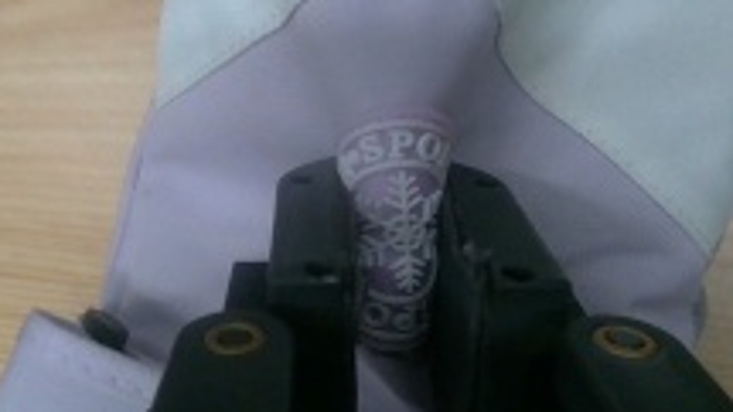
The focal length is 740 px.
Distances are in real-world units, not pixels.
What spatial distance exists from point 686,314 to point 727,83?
38mm

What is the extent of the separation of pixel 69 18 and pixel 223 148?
92mm

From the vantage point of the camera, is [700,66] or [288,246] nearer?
[288,246]

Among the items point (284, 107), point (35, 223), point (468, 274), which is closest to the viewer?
point (468, 274)

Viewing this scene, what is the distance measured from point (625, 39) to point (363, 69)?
3.8 centimetres

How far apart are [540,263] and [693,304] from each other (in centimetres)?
5.6

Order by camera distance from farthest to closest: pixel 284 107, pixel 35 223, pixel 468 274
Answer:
pixel 35 223, pixel 284 107, pixel 468 274

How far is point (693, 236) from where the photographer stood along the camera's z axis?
0.11m

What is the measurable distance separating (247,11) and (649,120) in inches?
2.28

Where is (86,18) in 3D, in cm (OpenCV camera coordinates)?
(-6.8, -4.6, 17.5)

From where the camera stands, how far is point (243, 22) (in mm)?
101

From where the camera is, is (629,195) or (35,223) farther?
(35,223)

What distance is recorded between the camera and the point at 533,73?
10.5 cm

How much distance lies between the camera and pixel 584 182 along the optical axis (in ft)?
0.35

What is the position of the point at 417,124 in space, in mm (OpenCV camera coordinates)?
(6, -11, 96)

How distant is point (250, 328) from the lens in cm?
7.1

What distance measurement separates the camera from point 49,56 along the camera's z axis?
0.17m

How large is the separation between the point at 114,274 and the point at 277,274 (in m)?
0.07

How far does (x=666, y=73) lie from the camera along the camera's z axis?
10.7 centimetres

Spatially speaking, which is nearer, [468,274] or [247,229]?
[468,274]

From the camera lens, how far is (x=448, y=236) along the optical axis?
0.09 m

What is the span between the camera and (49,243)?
0.524 ft

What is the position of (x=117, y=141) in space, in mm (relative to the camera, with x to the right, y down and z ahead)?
(-57, -15, 164)
